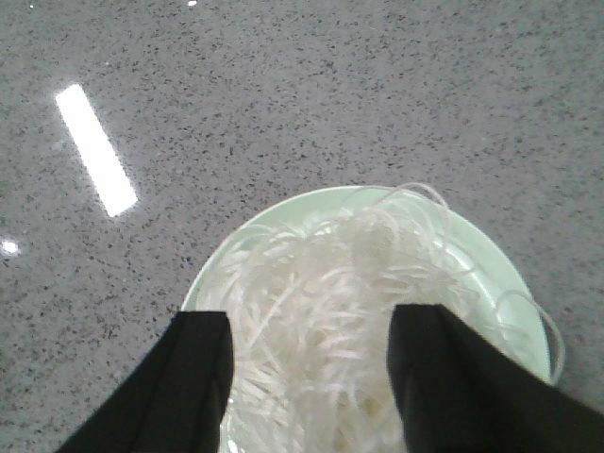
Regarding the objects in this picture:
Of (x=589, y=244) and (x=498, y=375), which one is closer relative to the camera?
(x=498, y=375)

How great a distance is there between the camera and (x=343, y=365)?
202mm

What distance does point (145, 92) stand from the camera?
359mm

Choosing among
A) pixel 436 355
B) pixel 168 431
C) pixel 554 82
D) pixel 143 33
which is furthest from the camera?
pixel 143 33

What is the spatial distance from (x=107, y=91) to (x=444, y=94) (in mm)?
254

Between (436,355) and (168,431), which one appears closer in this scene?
(168,431)

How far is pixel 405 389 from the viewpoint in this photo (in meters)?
0.094

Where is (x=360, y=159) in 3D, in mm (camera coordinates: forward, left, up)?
(302, -40, 37)

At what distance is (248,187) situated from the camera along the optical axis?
306 millimetres

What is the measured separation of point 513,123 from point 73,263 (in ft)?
0.966

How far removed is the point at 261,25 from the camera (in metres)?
0.371

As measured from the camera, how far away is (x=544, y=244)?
0.839 feet

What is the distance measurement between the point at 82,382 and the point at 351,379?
161mm

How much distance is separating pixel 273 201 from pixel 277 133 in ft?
0.174

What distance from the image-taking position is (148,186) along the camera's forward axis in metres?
0.319

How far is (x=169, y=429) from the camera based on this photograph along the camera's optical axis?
0.070 metres

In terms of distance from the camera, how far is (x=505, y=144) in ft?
0.948

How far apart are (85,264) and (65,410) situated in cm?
8.6

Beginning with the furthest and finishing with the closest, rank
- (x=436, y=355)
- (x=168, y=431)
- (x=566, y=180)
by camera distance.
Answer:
1. (x=566, y=180)
2. (x=436, y=355)
3. (x=168, y=431)

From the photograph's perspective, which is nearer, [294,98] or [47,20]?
[294,98]

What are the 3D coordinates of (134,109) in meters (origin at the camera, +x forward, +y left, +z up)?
(0.353, 0.124, 0.081)

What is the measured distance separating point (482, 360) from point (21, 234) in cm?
32.3

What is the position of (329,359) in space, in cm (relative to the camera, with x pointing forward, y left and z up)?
(20.6, -1.4, -6.3)
